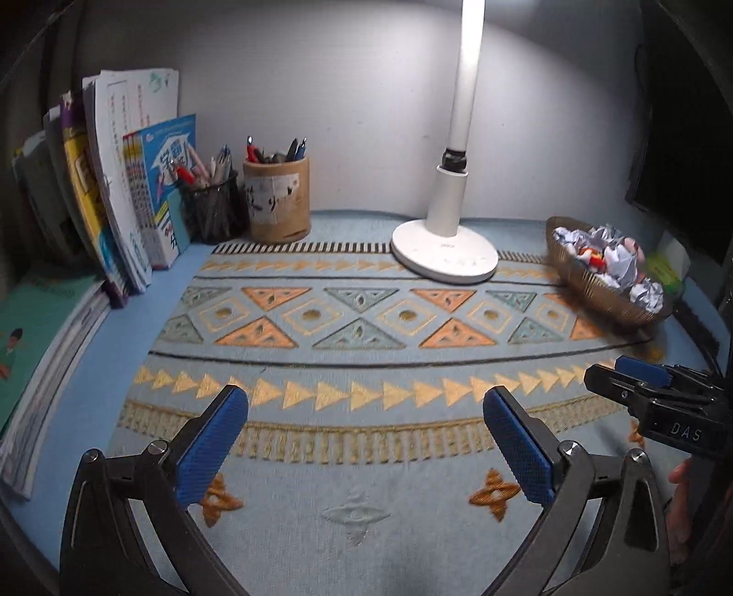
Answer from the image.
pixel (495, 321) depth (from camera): 11.6 inches
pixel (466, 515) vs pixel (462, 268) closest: pixel (466, 515)
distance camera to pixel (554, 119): 12.9 inches
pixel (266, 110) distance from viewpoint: 13.2 inches
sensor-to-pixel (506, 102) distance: 12.7 inches
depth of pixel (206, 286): 12.4 inches
